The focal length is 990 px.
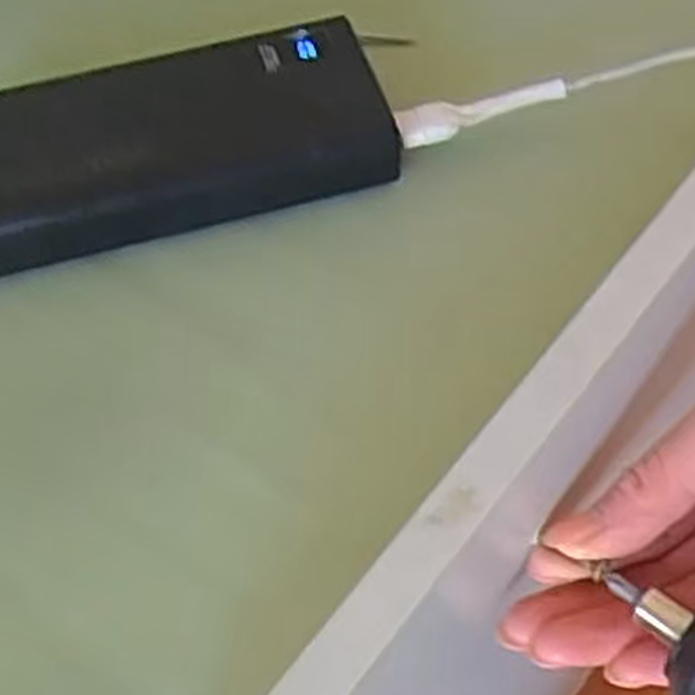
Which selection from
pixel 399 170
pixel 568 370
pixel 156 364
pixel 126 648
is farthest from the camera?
pixel 399 170

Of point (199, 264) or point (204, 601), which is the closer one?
point (204, 601)

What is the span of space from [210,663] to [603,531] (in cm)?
10.4

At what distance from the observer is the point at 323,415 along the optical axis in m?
0.285

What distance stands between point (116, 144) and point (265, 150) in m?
0.047

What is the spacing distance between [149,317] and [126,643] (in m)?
0.104

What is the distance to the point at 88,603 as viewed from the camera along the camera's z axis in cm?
25.1

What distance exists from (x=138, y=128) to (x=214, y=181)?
31mm

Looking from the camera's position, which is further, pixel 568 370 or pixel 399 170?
pixel 399 170

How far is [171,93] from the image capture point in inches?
12.95

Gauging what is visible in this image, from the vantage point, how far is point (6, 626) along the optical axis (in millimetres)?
248

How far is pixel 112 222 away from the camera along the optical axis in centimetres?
30.9

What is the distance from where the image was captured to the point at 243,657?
0.808 ft

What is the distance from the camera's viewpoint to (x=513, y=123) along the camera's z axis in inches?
12.99

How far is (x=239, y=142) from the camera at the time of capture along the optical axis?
31.3cm

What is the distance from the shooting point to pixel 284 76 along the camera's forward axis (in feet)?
1.082

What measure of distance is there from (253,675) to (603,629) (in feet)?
0.293

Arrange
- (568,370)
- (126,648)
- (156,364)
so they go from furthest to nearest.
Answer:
1. (156,364)
2. (126,648)
3. (568,370)

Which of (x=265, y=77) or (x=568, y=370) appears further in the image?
(x=265, y=77)

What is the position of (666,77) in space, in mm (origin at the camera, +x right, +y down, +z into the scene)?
(101, -86, 317)

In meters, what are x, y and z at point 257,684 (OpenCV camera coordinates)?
(-0.022, 0.083, 0.243)

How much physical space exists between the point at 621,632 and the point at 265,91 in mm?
200

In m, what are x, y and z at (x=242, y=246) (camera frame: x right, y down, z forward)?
(-0.034, -0.032, 0.318)
